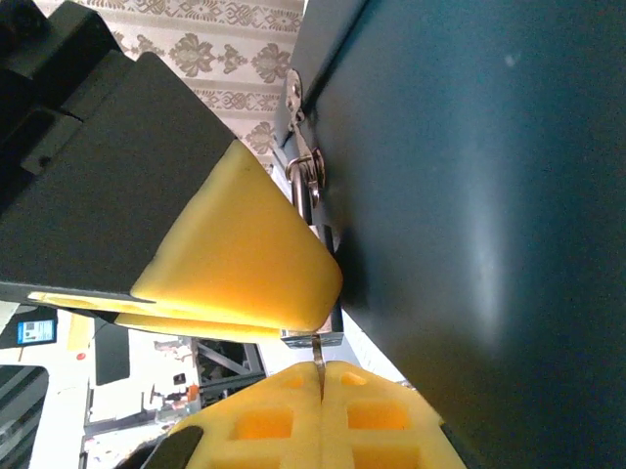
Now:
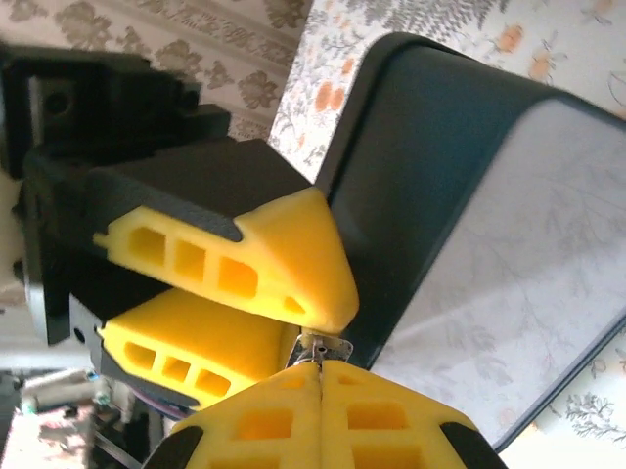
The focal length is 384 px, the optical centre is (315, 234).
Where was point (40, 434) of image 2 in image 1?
[154, 348]
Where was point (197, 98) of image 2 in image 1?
moved
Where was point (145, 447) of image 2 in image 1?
[240, 352]
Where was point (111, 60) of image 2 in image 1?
moved
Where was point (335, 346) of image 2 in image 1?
moved
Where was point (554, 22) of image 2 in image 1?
out of view
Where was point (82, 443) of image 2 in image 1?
[189, 352]
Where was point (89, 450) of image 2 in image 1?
[196, 358]
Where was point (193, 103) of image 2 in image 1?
moved
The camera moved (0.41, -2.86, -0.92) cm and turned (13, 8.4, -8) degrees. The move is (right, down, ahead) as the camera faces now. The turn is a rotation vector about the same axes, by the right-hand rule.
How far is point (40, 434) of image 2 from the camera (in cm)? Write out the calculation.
In image 1: (154, 348)
Lens distortion: small
Without the rotation = (154, 348) rotated by (-13, -8.4, 8) degrees = (38, 433)
Shift in x = 38 - 40 = -2 px, too small to triangulate
Depth by eye ≈ 303.0 cm
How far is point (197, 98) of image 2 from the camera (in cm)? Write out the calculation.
In image 1: it moved, so can't triangulate
Depth by eye ≈ 13.4 cm
